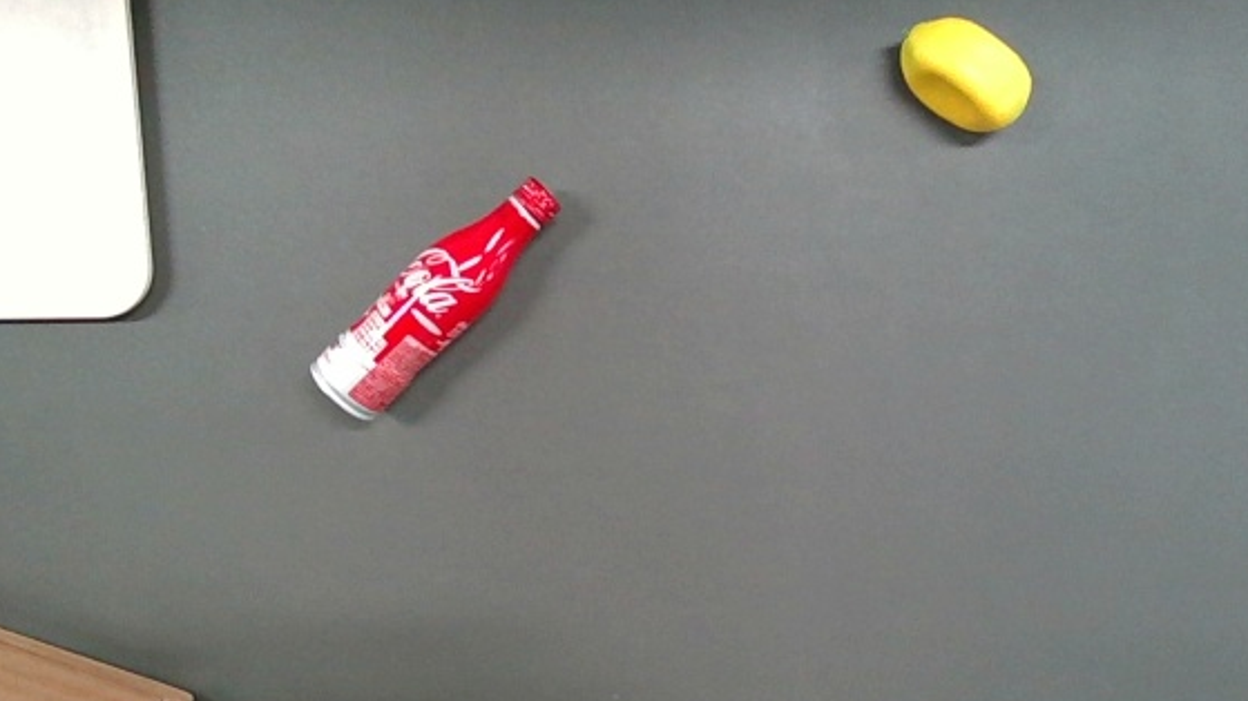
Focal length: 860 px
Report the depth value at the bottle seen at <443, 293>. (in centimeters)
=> 52.6
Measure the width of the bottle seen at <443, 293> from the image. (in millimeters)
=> 50
